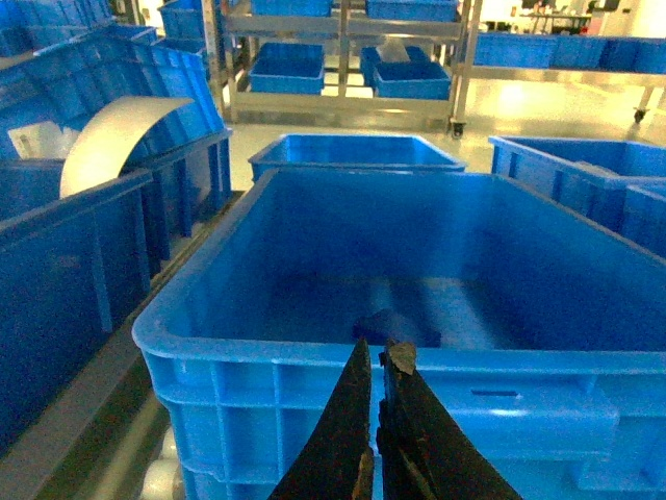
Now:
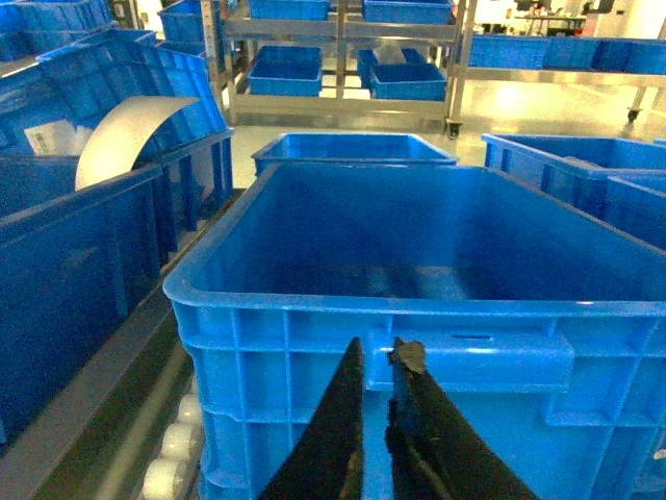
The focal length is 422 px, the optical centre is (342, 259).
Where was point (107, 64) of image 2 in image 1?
[95, 61]
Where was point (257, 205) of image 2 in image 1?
[252, 217]
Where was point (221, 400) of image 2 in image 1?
[202, 457]
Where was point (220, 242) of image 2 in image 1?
[205, 267]
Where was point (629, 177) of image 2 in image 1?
[650, 187]
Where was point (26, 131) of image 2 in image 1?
[10, 133]
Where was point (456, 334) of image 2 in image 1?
[476, 390]
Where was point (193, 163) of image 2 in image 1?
[187, 165]
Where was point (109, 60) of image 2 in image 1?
[97, 58]
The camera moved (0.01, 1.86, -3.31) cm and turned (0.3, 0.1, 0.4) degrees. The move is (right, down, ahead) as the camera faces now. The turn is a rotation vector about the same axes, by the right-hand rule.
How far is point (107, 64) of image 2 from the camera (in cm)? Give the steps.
Same point in image 1: (95, 61)
Lens distortion: small
With the camera's turn undone = (95, 61) rotated by (-0.3, -0.1, -0.4) degrees = (93, 65)
Shift in x = 93 - 107 = -14 px
Pixels from centre = 93 - 342 = -249 px
Depth = (focal length * move right - pixels from centre * move ahead) / shift = (422 * 0.01 - (-249) * (-3.31)) / (-14) = (4.22 - 824.19) / (-14) = -819.97 / (-14) = 58.6 cm
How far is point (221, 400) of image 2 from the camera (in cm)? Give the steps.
Same point in image 1: (202, 457)
Lens distortion: small
With the camera's turn undone = (202, 457) rotated by (-0.3, -0.1, -0.4) degrees = (202, 461)
Shift in y = 461 - 400 = 61 px
Pixels from centre = 461 - 259 = 202 px
Depth = (focal length * move down - pixels from centre * move ahead) / shift = (422 * 1.86 - 202 * (-3.31)) / 61 = (784.92 - (-668.62)) / 61 = 1453.54 / 61 = 23.8 cm
